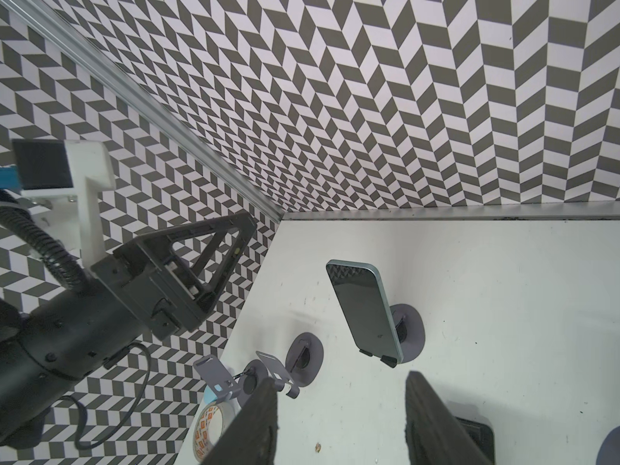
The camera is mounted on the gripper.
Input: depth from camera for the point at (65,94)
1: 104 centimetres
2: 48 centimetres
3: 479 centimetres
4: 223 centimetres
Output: 2
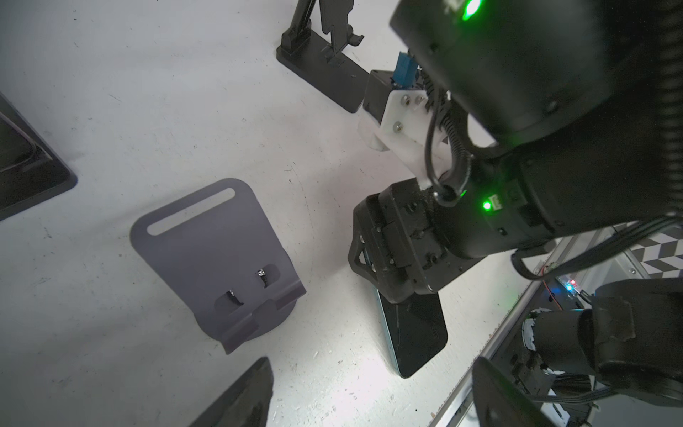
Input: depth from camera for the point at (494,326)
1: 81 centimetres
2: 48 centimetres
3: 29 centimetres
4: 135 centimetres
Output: 3
